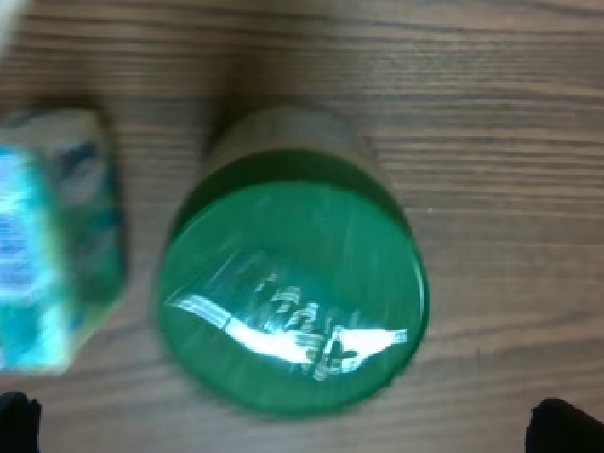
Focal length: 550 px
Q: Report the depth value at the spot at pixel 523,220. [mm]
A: Its depth is about 214 mm.
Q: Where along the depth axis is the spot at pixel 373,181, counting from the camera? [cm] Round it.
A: About 13 cm.
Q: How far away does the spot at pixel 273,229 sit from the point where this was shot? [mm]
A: I'd estimate 122 mm.
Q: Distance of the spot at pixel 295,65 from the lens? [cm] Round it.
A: I'd estimate 19 cm.
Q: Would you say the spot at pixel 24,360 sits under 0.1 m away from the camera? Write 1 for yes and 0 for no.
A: 0
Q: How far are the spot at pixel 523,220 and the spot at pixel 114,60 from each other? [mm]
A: 161 mm
